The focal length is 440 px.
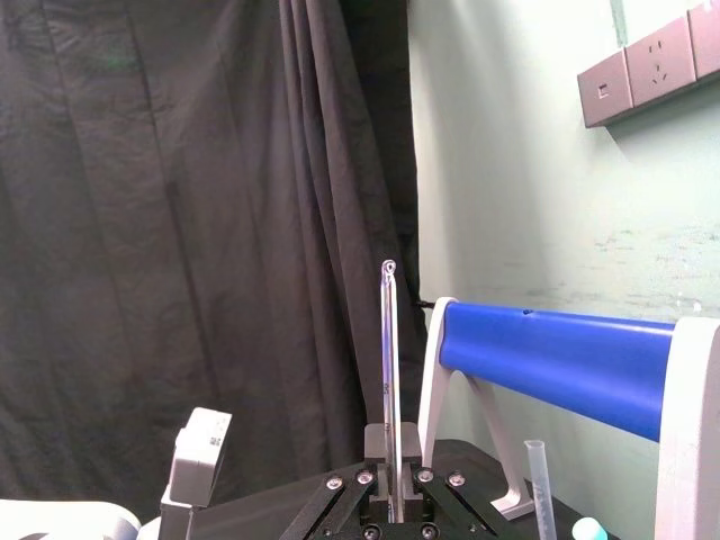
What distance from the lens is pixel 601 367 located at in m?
0.299

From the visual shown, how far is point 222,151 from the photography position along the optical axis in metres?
1.137

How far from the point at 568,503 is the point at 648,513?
0.202 m

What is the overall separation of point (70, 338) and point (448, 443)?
0.966m

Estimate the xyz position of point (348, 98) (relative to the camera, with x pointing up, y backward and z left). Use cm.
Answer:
(36.4, -89.8, 3.3)

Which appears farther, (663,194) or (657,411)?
(663,194)

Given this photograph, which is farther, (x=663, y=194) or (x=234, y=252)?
(x=234, y=252)

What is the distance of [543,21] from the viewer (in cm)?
78.6

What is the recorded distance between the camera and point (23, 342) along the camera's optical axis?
3.604ft

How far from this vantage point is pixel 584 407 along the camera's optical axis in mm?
310

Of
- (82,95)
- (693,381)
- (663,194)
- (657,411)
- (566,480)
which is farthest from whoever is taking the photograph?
(82,95)

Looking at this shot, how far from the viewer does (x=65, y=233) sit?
110.0 centimetres

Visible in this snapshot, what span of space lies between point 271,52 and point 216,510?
105.8 centimetres

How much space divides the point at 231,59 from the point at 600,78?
0.875m

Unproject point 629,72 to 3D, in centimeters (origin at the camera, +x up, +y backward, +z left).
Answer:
(28.6, -61.2, -37.0)

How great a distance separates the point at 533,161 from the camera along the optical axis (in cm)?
87.2

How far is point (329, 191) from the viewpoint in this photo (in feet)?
3.111
